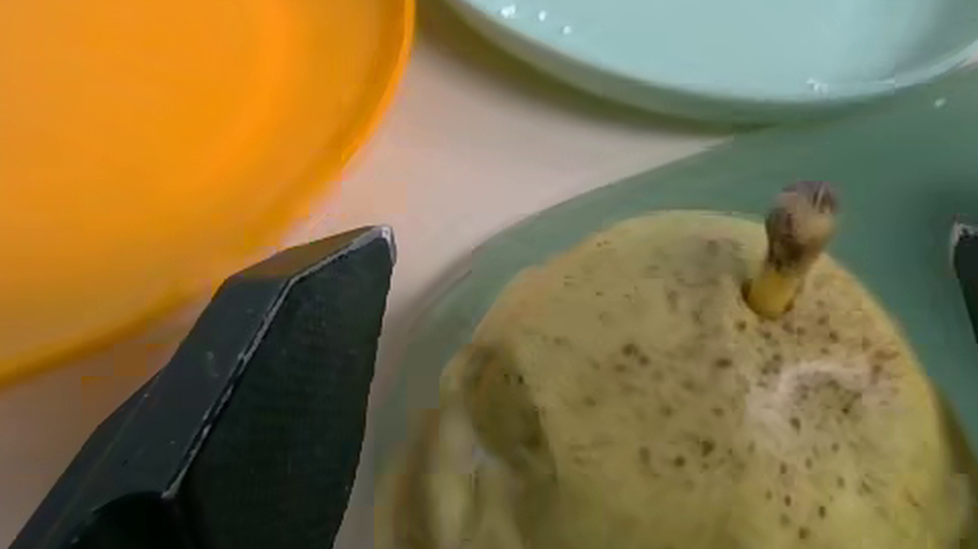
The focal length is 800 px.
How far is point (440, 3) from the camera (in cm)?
22.4
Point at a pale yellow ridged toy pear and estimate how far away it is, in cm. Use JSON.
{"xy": [690, 456], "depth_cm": 7.5}
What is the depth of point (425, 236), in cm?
17.5
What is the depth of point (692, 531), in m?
0.07
